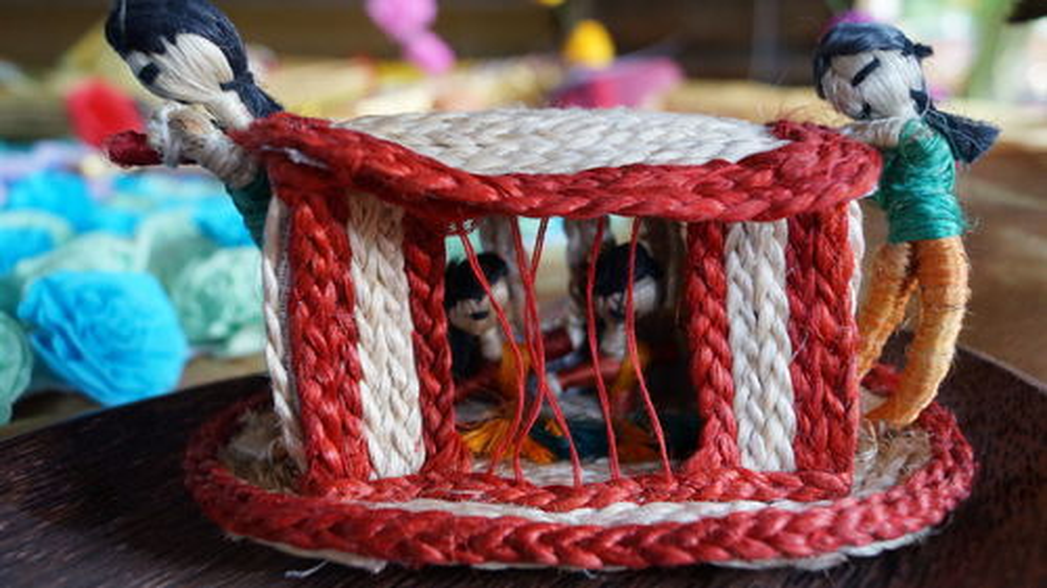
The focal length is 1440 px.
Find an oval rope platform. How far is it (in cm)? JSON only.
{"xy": [581, 528], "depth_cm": 24.2}
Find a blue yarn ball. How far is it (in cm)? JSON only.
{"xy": [105, 333], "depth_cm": 37.7}
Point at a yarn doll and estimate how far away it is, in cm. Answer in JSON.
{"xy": [907, 199], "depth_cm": 25.5}
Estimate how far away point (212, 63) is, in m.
0.25
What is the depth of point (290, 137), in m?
0.24
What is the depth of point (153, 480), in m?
0.28
